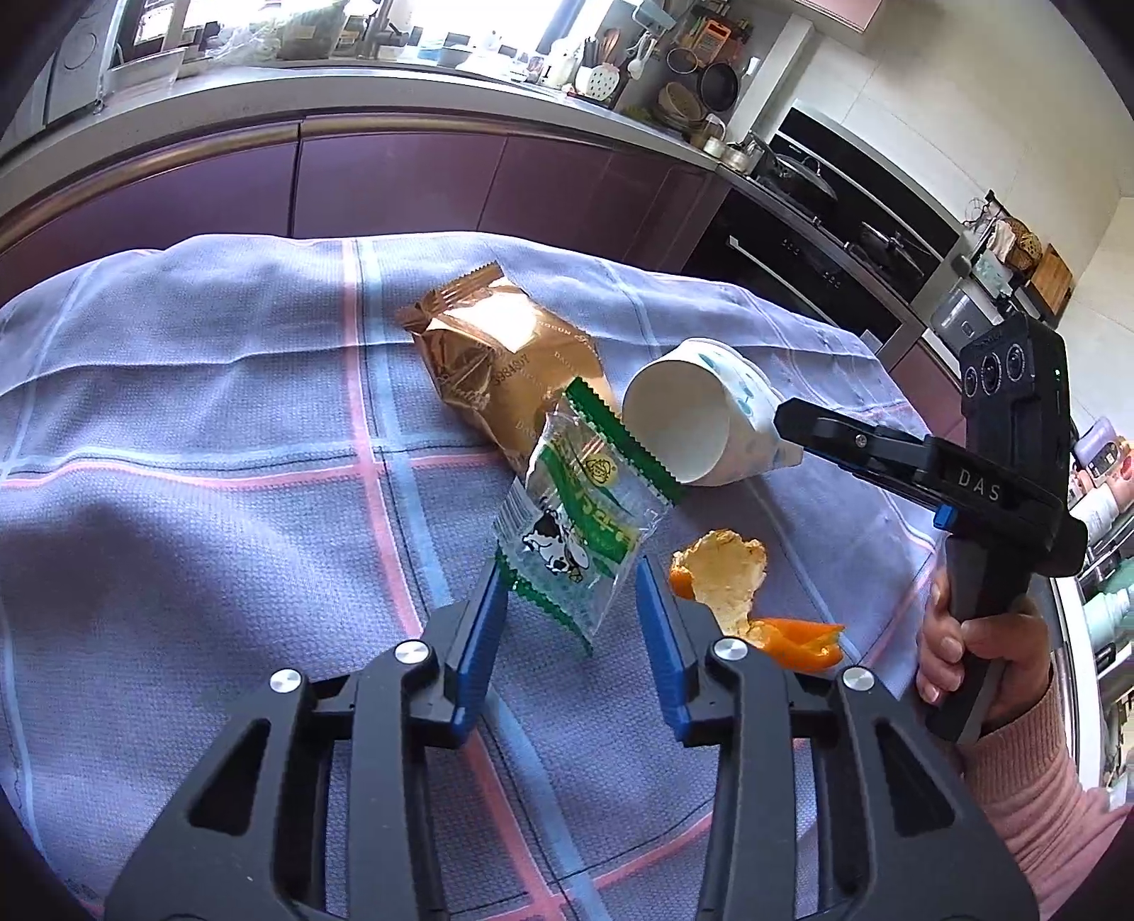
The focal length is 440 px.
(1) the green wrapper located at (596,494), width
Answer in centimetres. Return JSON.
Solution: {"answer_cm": 3.5}
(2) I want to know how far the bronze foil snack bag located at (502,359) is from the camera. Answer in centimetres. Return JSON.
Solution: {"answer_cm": 15.2}
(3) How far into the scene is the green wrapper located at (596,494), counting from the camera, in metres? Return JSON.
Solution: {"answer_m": 0.113}
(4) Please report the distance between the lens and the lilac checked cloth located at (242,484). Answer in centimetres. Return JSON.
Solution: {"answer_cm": 10.8}
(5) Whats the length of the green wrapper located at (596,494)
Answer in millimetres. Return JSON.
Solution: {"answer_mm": 52}
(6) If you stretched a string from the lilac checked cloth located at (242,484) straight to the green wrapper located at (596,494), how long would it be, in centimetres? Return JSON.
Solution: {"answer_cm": 11.0}
